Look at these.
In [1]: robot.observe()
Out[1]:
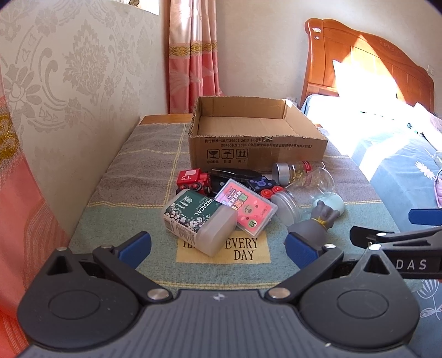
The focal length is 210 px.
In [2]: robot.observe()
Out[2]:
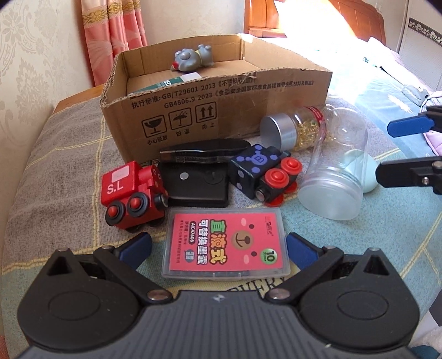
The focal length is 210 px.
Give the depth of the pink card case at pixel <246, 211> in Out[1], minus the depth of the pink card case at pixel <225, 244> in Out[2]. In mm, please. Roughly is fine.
148 mm
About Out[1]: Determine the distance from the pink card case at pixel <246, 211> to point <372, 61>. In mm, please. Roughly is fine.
1786 mm
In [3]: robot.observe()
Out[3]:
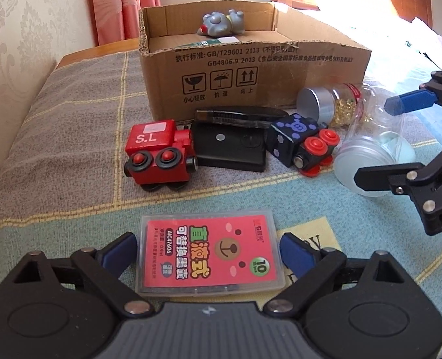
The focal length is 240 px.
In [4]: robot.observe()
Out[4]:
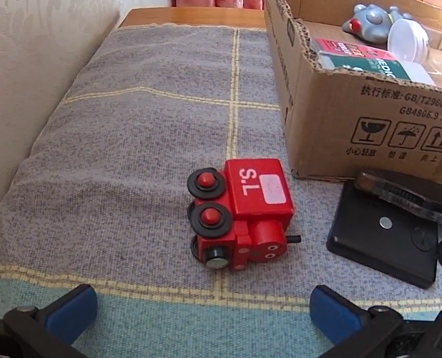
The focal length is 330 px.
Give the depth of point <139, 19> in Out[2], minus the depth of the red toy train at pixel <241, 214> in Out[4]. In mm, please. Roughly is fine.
553 mm
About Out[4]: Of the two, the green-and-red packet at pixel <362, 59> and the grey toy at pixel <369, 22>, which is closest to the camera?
the green-and-red packet
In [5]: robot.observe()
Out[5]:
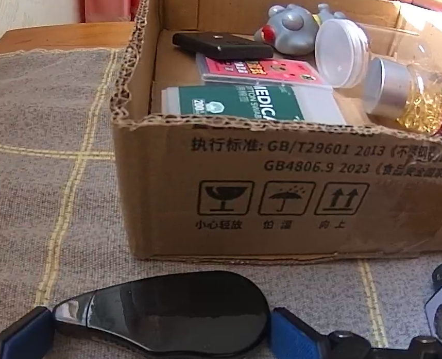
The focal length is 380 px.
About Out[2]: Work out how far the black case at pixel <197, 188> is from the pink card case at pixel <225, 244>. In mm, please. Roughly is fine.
57 mm
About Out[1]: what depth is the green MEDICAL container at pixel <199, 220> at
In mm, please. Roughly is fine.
241 mm
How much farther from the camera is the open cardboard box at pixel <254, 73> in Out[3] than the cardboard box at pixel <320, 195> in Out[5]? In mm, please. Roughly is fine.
54 mm
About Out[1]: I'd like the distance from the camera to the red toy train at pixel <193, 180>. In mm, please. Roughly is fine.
311 mm
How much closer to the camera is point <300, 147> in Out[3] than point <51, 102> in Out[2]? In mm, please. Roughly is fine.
138 mm
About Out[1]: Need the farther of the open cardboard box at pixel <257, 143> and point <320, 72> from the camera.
point <320, 72>
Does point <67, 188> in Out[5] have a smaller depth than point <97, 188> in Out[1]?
yes
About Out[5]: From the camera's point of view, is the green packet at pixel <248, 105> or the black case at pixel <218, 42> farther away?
the black case
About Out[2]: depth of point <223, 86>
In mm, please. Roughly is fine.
165 mm
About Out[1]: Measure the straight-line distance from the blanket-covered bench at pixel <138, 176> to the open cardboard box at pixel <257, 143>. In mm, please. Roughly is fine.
218 mm
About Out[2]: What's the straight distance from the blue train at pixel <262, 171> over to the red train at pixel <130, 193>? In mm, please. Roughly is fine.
103 mm
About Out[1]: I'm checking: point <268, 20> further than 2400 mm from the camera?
no
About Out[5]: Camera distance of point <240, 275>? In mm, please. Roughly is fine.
172 mm
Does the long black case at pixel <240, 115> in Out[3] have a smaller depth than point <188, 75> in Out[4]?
yes
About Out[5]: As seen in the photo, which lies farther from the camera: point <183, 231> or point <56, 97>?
point <56, 97>
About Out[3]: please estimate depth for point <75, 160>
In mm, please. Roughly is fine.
188 mm
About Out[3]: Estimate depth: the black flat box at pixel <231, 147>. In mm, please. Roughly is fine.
199 mm
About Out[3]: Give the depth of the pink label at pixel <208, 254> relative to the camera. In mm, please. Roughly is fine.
140 mm
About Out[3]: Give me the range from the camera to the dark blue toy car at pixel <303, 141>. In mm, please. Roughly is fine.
183 mm
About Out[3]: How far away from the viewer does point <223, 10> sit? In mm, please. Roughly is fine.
350 mm
